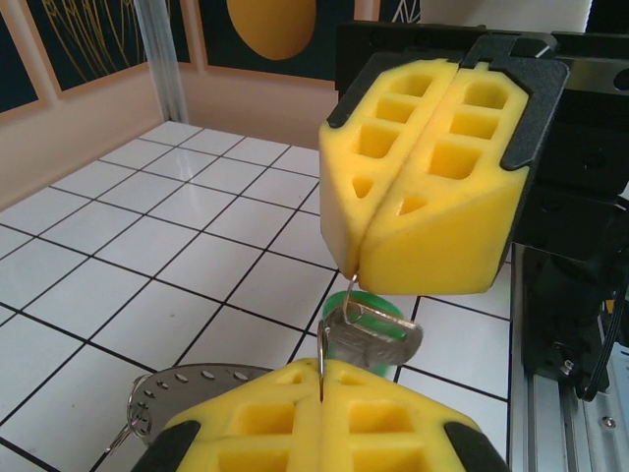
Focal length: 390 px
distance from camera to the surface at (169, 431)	6.2 centimeters
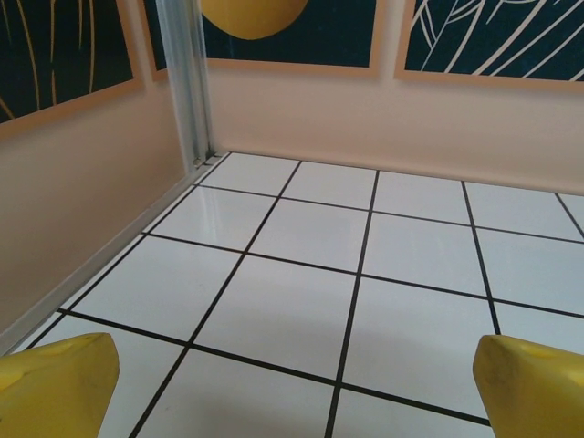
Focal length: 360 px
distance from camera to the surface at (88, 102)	35.2 centimeters
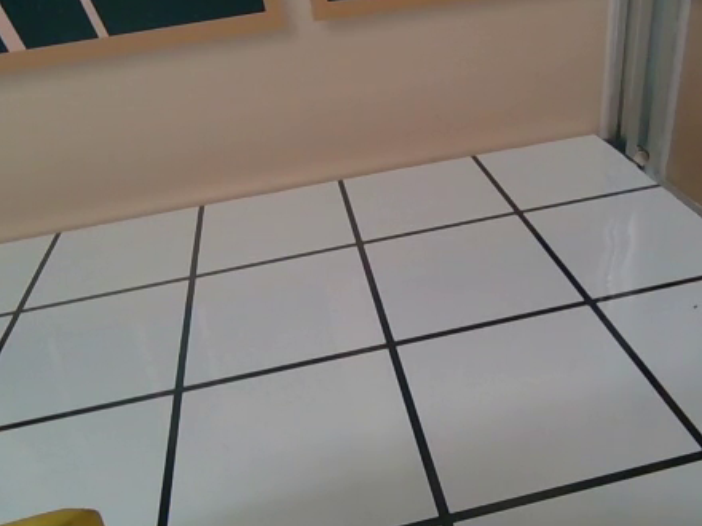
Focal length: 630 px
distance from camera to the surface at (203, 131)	48.0 centimeters
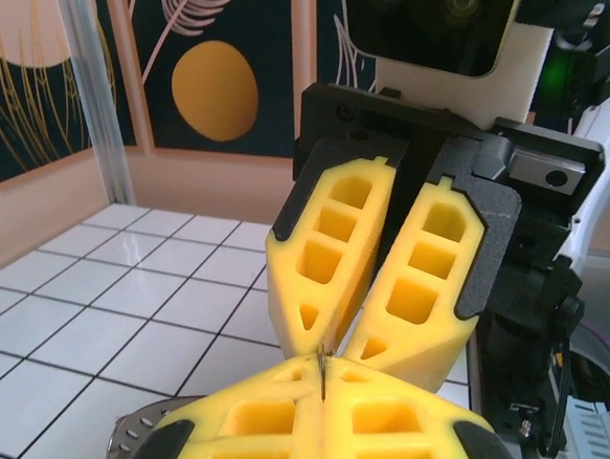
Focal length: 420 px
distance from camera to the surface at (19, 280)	63.0 centimeters
